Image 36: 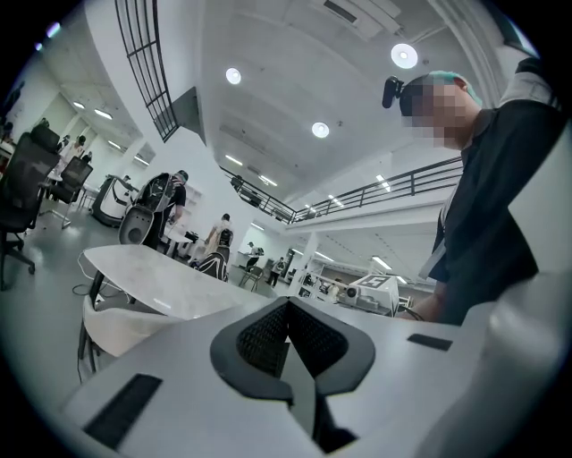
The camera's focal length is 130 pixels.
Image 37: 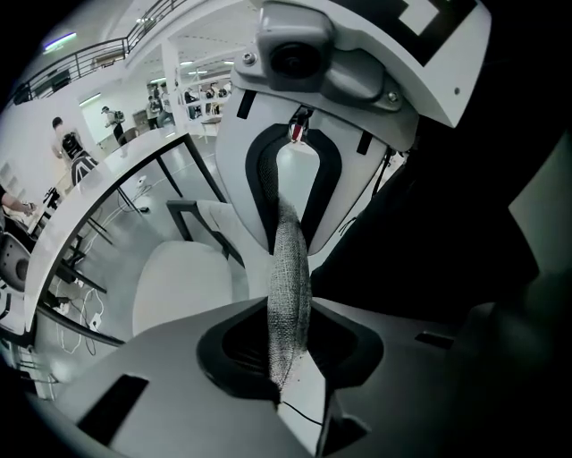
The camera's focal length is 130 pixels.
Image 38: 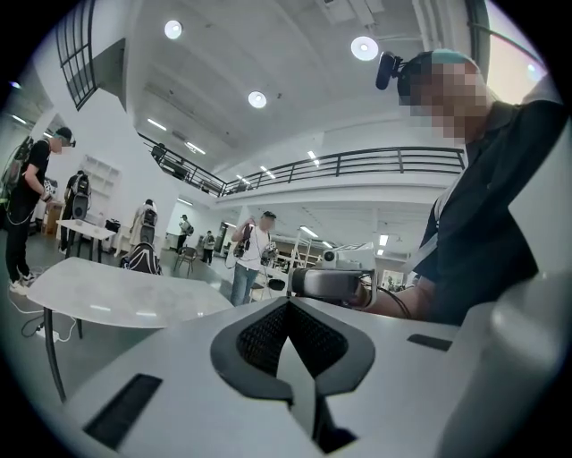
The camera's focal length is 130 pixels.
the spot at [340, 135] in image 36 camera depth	3.73 m.
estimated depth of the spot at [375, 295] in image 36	0.19 m.
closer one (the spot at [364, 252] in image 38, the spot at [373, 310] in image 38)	The spot at [364, 252] in image 38.
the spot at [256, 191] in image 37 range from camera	0.10 m.
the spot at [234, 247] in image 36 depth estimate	4.16 m.
